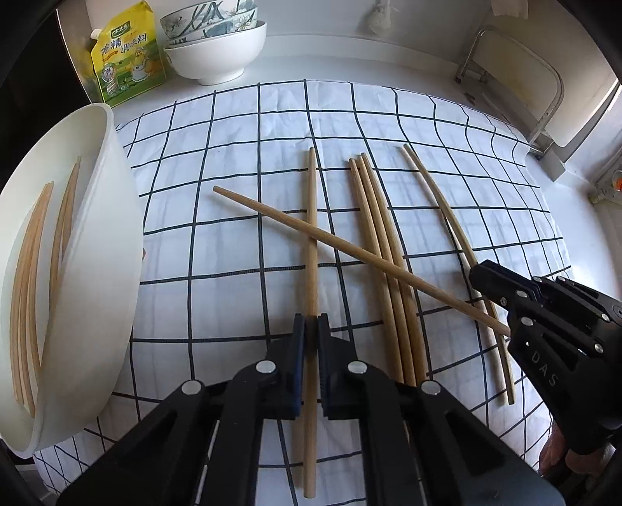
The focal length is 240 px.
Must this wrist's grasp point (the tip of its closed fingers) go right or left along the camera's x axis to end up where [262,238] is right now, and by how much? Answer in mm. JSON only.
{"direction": "left", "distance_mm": 29}

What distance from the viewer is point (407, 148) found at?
0.19m

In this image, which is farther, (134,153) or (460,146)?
(460,146)

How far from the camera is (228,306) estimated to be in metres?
0.13

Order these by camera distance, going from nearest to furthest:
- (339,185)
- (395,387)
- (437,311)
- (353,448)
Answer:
(395,387), (353,448), (437,311), (339,185)

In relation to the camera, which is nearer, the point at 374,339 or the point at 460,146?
the point at 374,339

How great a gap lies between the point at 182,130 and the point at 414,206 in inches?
8.69

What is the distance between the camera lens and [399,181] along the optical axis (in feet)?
0.57

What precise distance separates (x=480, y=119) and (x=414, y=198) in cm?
17.8

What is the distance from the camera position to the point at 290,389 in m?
0.07

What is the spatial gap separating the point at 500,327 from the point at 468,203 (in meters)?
0.11

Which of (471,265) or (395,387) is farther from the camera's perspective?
(471,265)

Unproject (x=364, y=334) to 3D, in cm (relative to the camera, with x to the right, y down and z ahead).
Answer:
(3.1, 4.2, 12.9)

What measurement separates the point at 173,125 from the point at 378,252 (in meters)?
0.23

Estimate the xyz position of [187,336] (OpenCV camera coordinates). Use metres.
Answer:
(-0.071, 0.044, 0.121)

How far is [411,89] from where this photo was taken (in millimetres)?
256

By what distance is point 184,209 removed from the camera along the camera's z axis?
0.15 m

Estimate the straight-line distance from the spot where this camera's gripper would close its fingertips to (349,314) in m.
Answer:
0.02

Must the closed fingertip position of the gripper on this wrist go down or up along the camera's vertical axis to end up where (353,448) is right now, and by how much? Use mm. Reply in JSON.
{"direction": "down", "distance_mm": 71}

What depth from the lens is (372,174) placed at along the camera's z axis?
168 millimetres

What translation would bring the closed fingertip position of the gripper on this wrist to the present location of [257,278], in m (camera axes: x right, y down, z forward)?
(-0.031, -0.025, 0.006)

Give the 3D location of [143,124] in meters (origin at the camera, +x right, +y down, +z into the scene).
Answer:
(-0.182, -0.148, 0.179)

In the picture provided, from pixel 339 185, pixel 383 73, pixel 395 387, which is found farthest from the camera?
pixel 383 73

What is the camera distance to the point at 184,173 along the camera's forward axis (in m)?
0.16

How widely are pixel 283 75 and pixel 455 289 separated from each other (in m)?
0.31

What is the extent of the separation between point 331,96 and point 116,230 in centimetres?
21.5

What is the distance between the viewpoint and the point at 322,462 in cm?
9.8
